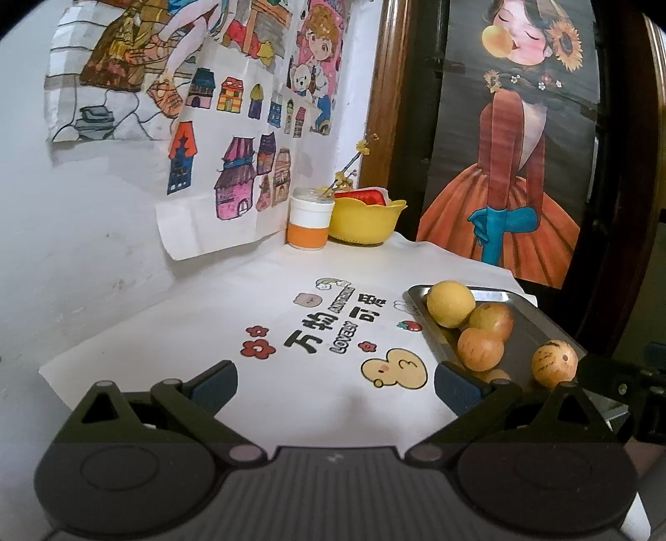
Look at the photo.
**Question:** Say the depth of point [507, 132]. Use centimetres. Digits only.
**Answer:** 80.3

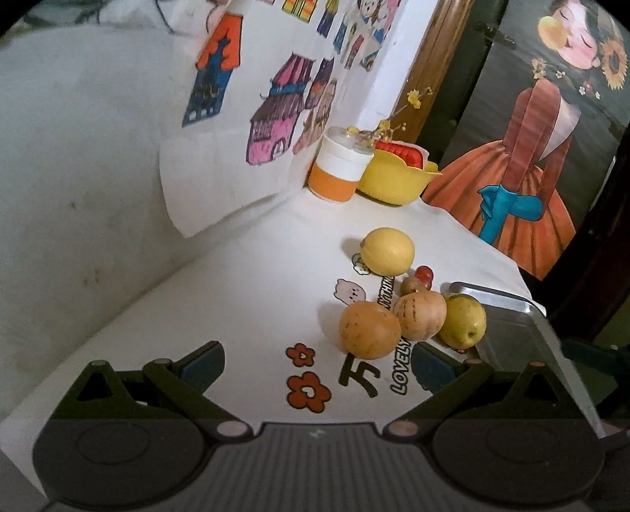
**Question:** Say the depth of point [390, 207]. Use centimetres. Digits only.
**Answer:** 54.3

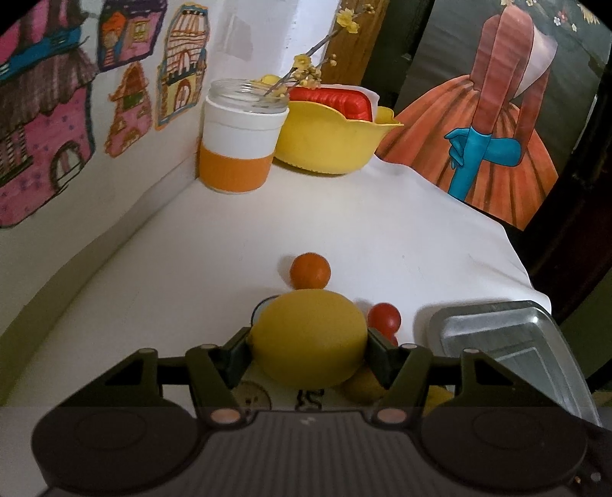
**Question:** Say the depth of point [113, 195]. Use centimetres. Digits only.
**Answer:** 14.8

